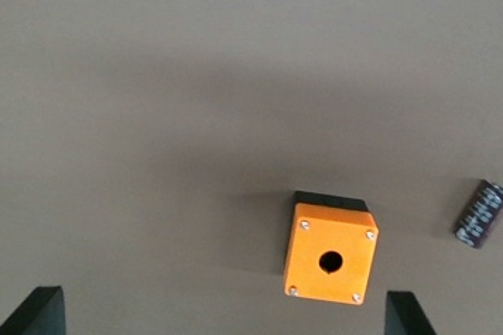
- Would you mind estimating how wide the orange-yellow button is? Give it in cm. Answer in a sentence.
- The physical width of the orange-yellow button comes out to 7.4 cm.
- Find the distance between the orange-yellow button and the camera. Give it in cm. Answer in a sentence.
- The camera's distance to the orange-yellow button comes out to 48.1 cm.
